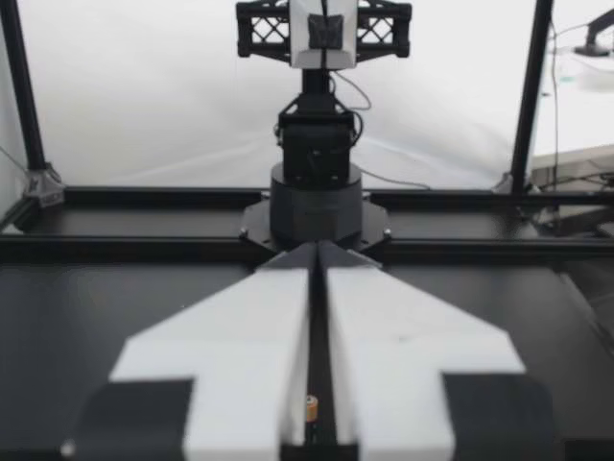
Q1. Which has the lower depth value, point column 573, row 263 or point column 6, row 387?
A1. In the comparison between point column 573, row 263 and point column 6, row 387, the closer to the camera is point column 6, row 387.

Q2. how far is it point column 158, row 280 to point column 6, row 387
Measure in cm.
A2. A string stretched from point column 158, row 280 to point column 6, row 387 would measure 21.2 cm.

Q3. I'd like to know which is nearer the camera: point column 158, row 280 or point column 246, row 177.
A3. Between point column 158, row 280 and point column 246, row 177, the one more in the foreground is point column 158, row 280.

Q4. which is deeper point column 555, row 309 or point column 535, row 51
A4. From the camera's viewpoint, the farther of point column 555, row 309 and point column 535, row 51 is point column 535, row 51.

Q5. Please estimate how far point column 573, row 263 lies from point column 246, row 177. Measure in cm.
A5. The real-world distance between point column 573, row 263 and point column 246, row 177 is approximately 50.7 cm.

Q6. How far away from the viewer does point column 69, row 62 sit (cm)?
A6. The camera depth at point column 69, row 62 is 89.8 cm.

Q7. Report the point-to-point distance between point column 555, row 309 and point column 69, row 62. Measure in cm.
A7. The vector from point column 555, row 309 to point column 69, row 62 has a length of 74.8 cm.

